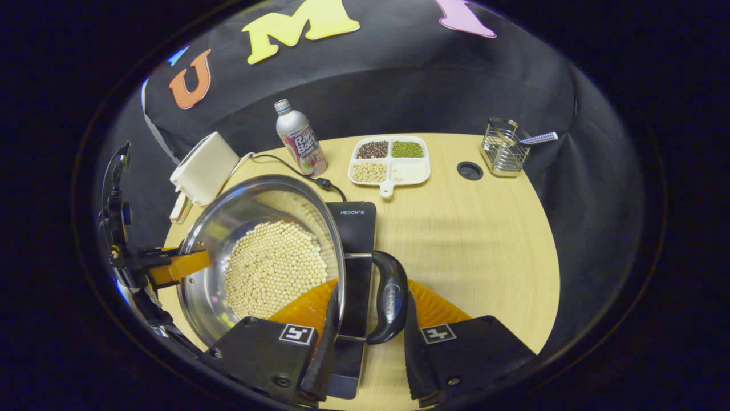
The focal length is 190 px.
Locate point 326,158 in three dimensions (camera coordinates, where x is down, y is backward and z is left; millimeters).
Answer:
(-141, -431, 99)

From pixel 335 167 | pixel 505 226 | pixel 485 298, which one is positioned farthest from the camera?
pixel 335 167

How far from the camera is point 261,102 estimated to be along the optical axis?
1.453ft

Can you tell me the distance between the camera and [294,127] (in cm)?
28.9

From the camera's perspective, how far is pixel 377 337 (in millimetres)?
90

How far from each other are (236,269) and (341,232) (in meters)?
0.174

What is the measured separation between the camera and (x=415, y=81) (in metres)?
0.375

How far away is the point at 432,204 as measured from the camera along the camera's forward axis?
0.962 ft

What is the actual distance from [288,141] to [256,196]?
158 millimetres

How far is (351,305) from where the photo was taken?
0.174m

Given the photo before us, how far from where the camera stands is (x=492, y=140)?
299mm

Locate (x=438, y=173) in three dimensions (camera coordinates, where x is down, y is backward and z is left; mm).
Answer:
(-78, -330, -136)

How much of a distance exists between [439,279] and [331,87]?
1.881ft

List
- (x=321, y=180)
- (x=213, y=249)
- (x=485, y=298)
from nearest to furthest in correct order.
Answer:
(x=485, y=298)
(x=213, y=249)
(x=321, y=180)

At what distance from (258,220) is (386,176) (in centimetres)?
23.3

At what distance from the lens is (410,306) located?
0.096 meters

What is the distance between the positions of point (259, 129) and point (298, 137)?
1.352ft

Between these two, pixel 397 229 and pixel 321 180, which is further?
pixel 321 180

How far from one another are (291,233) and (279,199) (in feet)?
0.175

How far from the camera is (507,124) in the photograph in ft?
0.868

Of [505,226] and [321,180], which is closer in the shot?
[505,226]

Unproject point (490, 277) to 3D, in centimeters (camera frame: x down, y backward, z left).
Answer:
(10.7, -20.0, -17.1)

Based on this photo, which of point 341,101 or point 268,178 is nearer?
point 268,178
